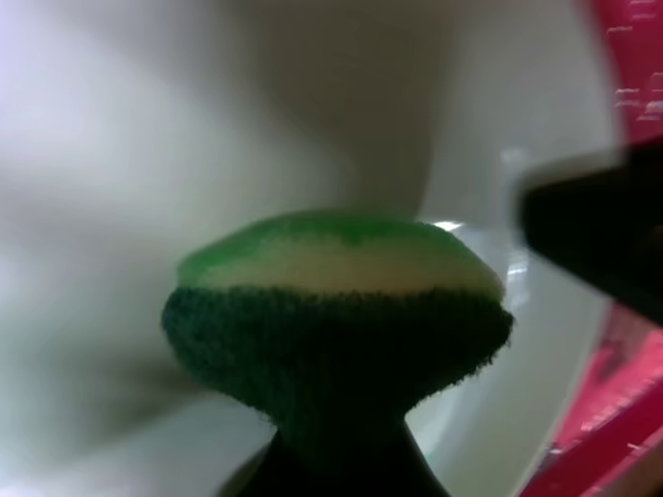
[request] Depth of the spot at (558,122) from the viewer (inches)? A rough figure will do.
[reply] ~4 in
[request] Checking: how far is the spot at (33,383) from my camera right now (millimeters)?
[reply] ~74 mm
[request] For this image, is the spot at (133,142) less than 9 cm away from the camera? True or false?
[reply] true
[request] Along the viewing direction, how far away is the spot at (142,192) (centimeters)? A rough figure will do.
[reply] ~7 cm
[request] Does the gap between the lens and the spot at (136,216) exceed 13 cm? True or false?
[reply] false
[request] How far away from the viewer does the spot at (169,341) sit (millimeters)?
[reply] ~82 mm
